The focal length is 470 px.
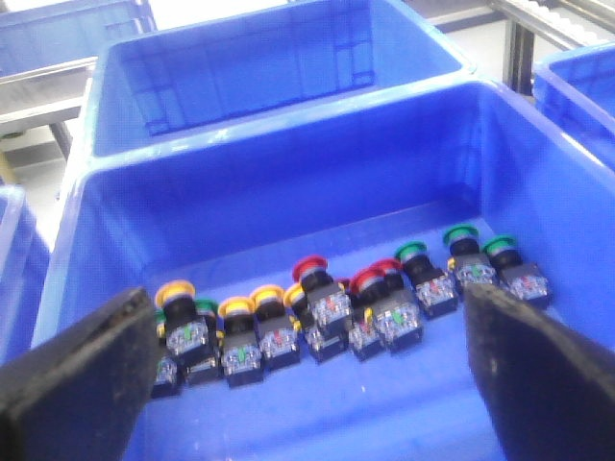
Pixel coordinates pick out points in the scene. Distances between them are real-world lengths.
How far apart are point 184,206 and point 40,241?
13.4 centimetres

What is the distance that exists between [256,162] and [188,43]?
32.5 cm

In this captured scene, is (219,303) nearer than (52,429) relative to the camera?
No

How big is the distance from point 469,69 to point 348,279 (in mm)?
254

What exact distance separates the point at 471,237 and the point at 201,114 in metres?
0.482

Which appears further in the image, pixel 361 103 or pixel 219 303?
pixel 219 303

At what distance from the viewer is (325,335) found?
1.387 ft

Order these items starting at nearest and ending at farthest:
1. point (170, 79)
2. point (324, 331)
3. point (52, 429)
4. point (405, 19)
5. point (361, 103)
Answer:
point (52, 429) < point (324, 331) < point (361, 103) < point (405, 19) < point (170, 79)

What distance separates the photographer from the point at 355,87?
80.0 centimetres

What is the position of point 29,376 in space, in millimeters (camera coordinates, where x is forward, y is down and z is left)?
(66, 23, 39)

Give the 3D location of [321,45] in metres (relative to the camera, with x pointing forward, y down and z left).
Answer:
(0.749, -0.259, -0.020)

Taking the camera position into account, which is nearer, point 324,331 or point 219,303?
point 324,331

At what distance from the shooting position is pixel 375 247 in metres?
0.540

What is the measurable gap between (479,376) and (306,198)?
43.4 centimetres

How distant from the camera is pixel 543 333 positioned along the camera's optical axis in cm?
7.6

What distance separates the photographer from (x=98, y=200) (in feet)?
1.477

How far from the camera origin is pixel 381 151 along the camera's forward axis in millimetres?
508

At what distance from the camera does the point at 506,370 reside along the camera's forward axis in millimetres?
87

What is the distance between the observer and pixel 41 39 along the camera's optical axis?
1.293 metres

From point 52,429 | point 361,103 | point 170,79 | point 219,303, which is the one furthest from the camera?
point 170,79

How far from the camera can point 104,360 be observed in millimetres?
79

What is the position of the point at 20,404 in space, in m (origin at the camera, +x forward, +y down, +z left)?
(0.061, 0.025, 0.037)

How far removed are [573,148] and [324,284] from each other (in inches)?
9.48
